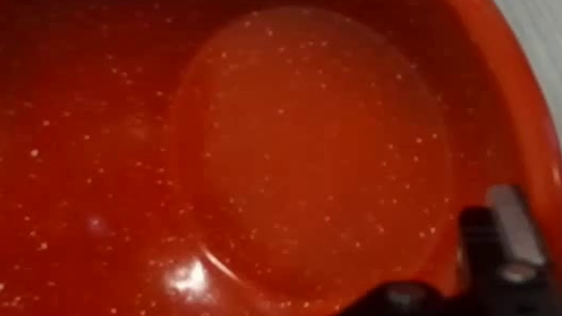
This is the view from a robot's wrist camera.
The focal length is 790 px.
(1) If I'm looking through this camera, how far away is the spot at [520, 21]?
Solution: It's 207 millimeters away.
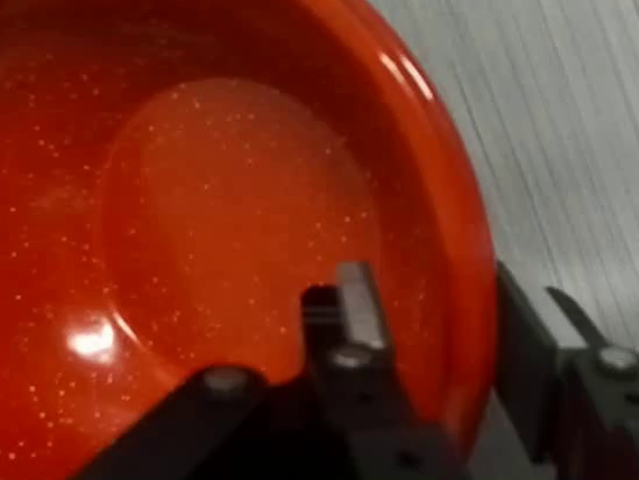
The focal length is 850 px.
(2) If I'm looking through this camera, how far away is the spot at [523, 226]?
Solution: It's 208 millimeters away.
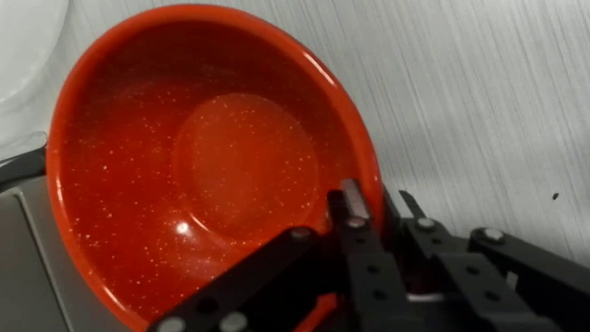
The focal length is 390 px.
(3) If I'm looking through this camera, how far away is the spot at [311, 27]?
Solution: It's 206 millimeters away.
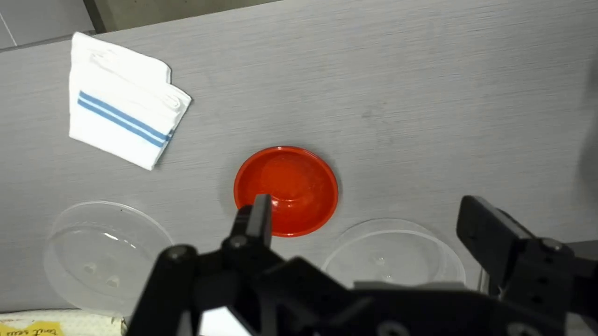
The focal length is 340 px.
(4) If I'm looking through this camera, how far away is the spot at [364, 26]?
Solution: It's 469 millimeters away.
